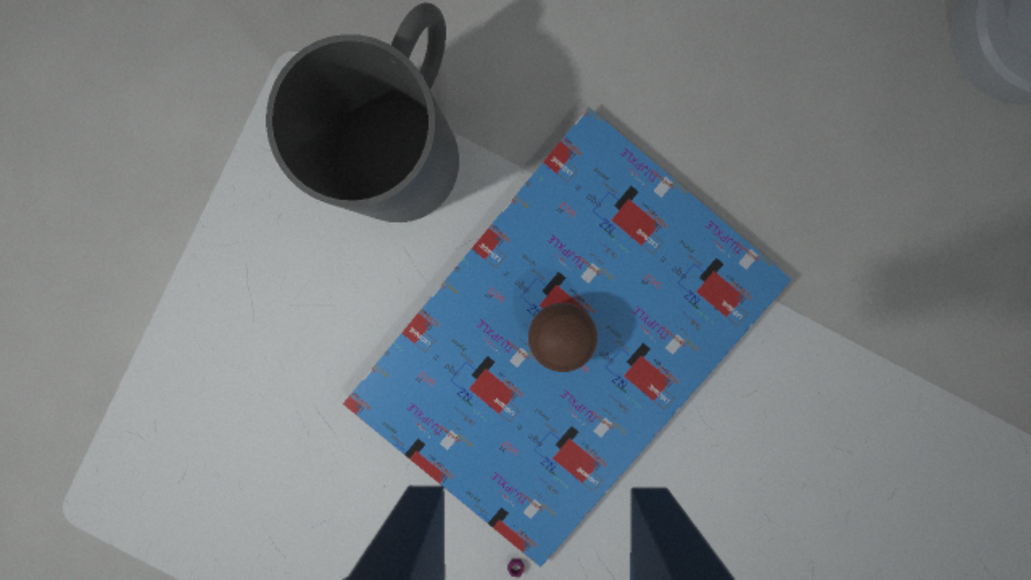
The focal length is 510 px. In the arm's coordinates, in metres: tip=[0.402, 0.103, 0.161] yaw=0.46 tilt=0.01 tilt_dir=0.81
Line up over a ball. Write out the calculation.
Ball: at (563, 337)
Spot straight below the gripper: (529, 368)
Offset right in the image ≈ 0.018 m
Offset up in the image ≈ 0.025 m
Image right, in the arm's axes = (cos(yaw), sin(yaw)) = (cos(0.46), sin(0.46)) = (0.896, 0.444)
Image up, in the arm's axes = (-sin(yaw), cos(yaw)) = (-0.444, 0.896)
Move = offset right · image right + offset up · image up = 0.018 · (0.896, 0.444) + 0.025 · (-0.444, 0.896) = (0.005, 0.030) m
Target = tip + move = (0.402, 0.103) + (0.005, 0.030) = (0.407, 0.133) m
Distance to move = √(0.005² + 0.030²) = 0.030 m
Already lined up (within 0.02 m)? 0.030 ≥ 0.02, so no
